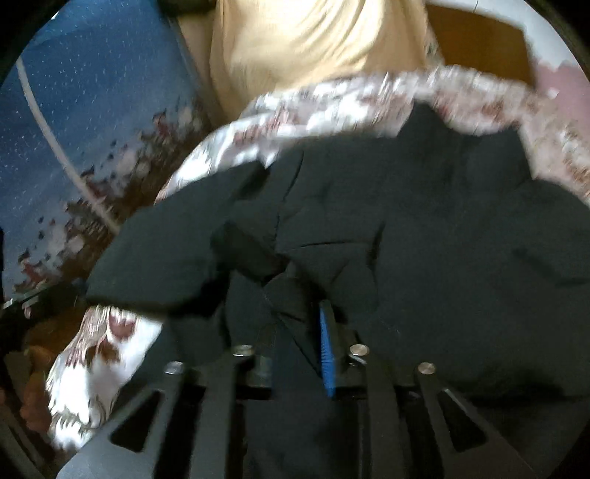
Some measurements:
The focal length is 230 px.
Question: Camera distance of the point at column 145, row 131?
(1) 24.9 inches (2) 50.3 inches (3) 35.4 inches
Answer: (1)

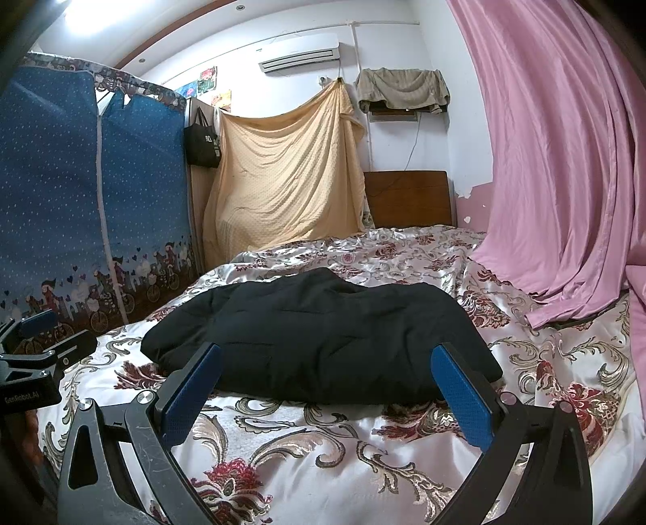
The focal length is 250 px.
Question: Camera distance of the point at column 383, row 190?
(1) 75.2 inches (2) 44.9 inches
Answer: (1)

